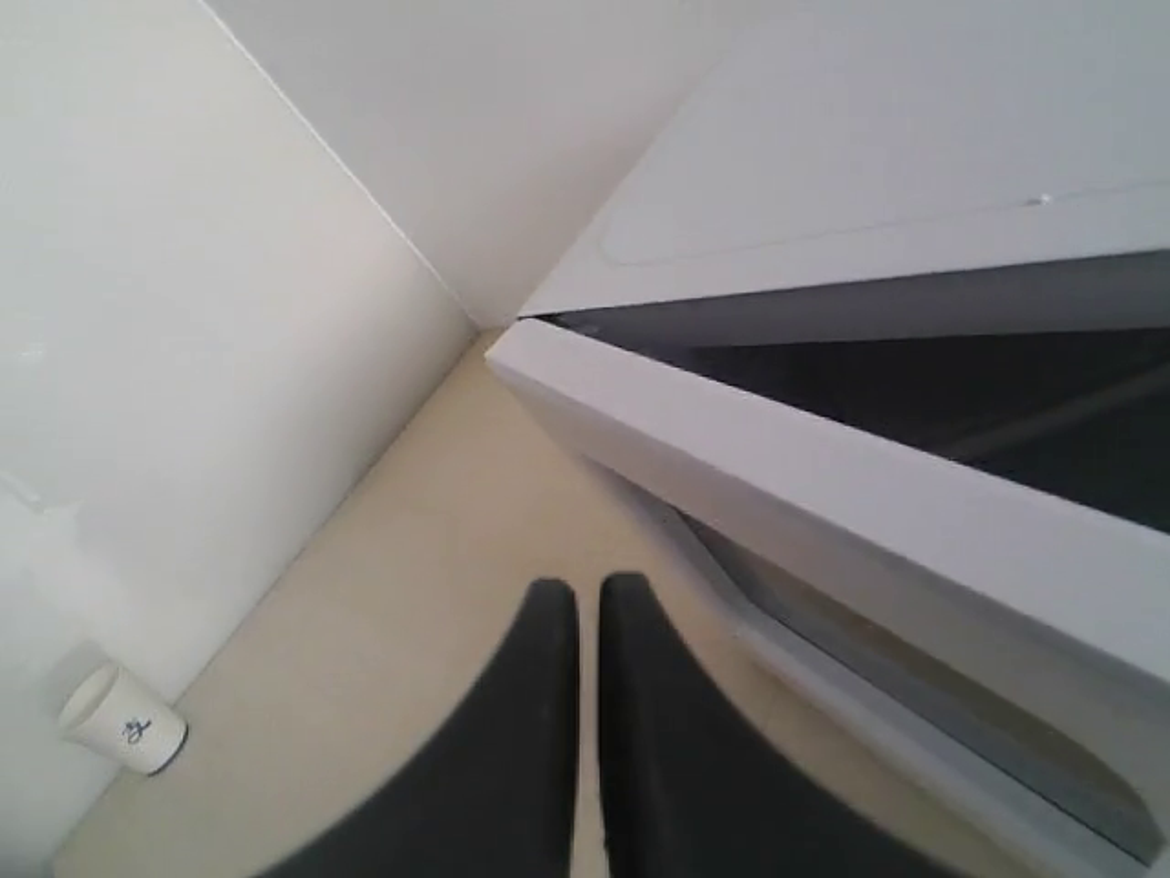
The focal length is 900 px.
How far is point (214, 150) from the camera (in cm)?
87.9
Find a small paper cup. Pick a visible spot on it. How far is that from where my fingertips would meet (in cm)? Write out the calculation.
Where the fingertips would meet: at (577, 640), depth ≈ 12.0 cm
Small paper cup: at (125, 717), depth ≈ 77.0 cm
Ahead = object depth - fingertip depth = 77.0 - 12.0 = 65.0 cm
Right of the fingertips ≈ -38.6 cm
Down from the fingertips ≈ 23.6 cm
Straight-line distance = √(ahead² + right² + down²) = √(65.0² + (-38.6)² + 23.6²) = 79.2 cm
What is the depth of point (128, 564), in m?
0.842
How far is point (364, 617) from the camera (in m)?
0.815
